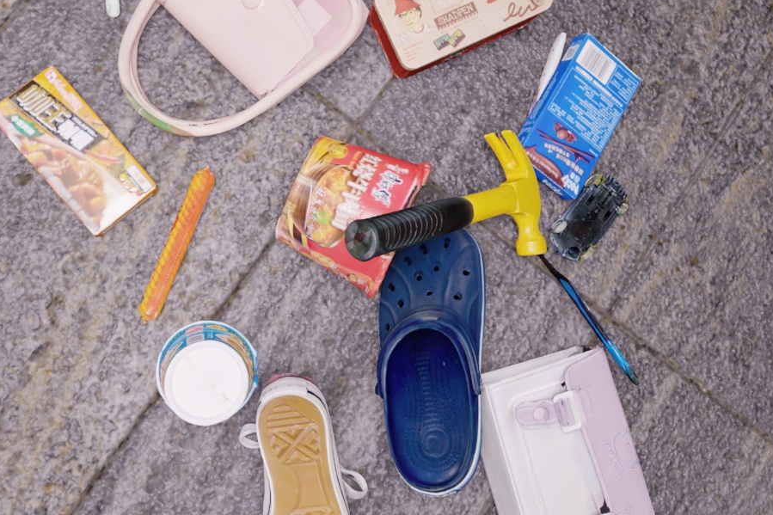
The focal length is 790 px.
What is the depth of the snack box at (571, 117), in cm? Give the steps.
Edge pixels: (610, 51), (539, 180)
Actual span across the view ≈ 15.5 cm
Span in the image = √((610 - 539)² + (180 - 51)²) = 147 px
Depth = focal length × actual span / span in the image = 790 × 15.5 / 147 = 83.3 cm
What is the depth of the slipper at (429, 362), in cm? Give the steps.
Edge pixels: (438, 237), (428, 495)
Actual span across the view ≈ 23.7 cm
Span in the image = √((438 - 428)² + (495 - 237)²) = 258 px
Depth = focal length × actual span / span in the image = 790 × 23.7 / 258 = 72.6 cm
